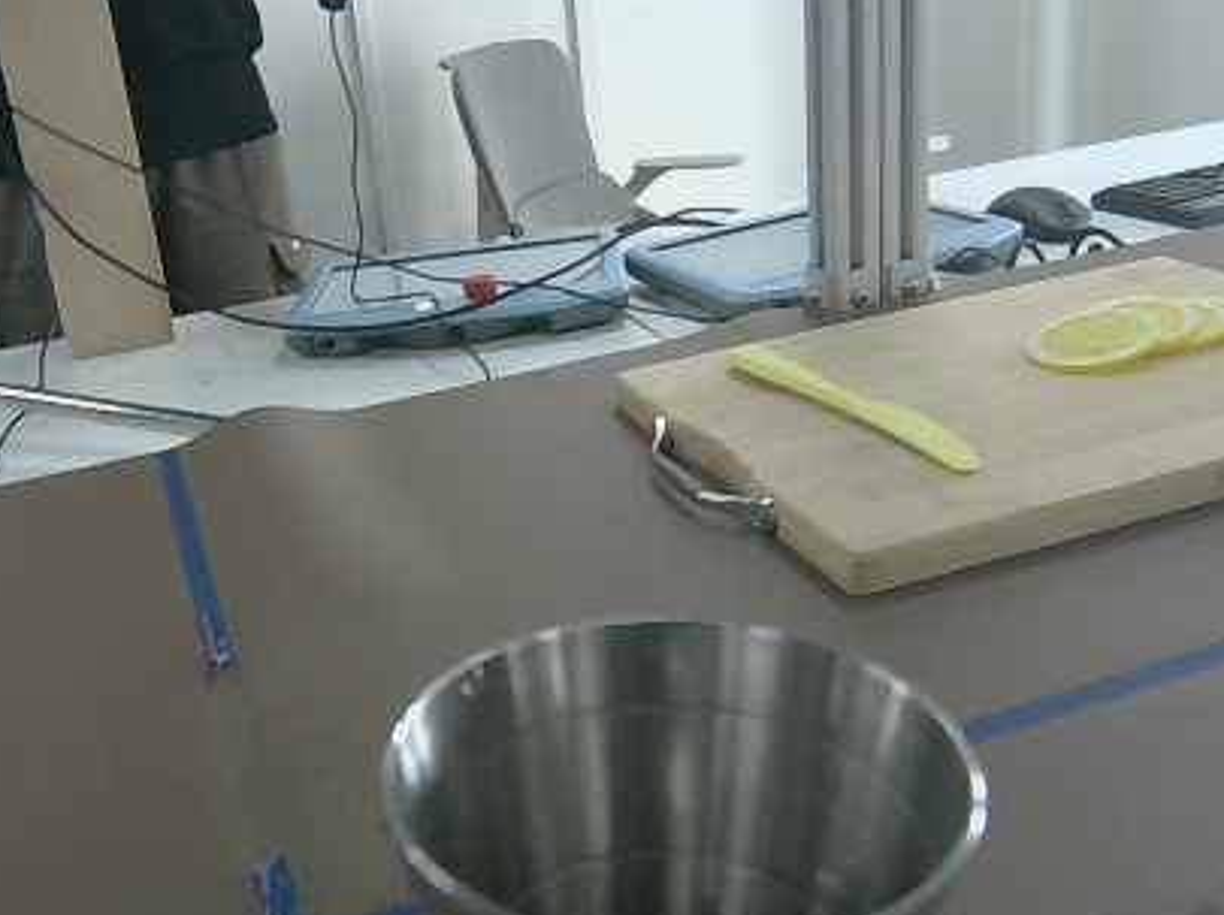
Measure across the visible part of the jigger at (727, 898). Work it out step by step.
True size ≈ 6.0 cm
Endpoints: (421, 898), (938, 898)
Size in the image = 938 - 421 = 517 px
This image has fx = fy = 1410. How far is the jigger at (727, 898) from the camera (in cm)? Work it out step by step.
Distance = focal length · true size / size in the image = 1410 · 6.0 / 517 = 16.4 cm
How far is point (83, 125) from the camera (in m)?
1.20
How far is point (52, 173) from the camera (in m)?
1.20
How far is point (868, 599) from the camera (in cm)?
49.1
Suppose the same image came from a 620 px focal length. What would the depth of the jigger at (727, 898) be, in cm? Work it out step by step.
Distance = focal length · true size / size in the image = 620 · 6.0 / 517 = 7.2 cm
